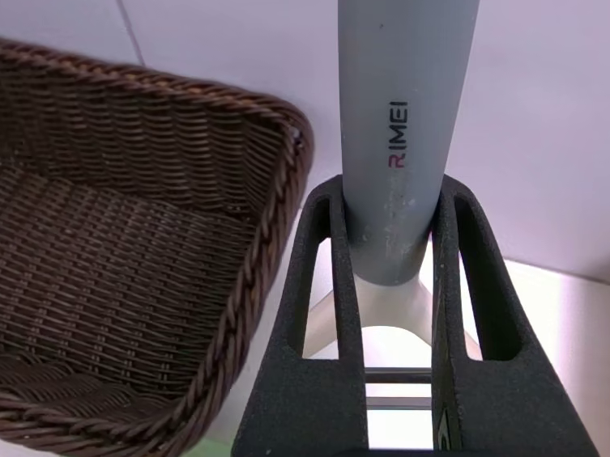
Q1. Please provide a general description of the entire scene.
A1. A black two-fingered gripper is closed around a grey cylinder that bears printed lettering. To the left is an empty, dark brown woven basket. The surroundings are pale, with a brightly lit area towards the lower right.

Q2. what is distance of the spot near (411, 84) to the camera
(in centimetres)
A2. 10.8

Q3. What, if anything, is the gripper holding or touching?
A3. A grey cylindrical object

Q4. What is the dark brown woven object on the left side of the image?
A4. It is a basket.

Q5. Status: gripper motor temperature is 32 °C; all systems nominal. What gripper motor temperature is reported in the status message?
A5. 32 °C

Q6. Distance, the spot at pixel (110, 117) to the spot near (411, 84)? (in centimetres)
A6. 27.5

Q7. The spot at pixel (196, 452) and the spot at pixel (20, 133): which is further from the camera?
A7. spot at pixel (20, 133)

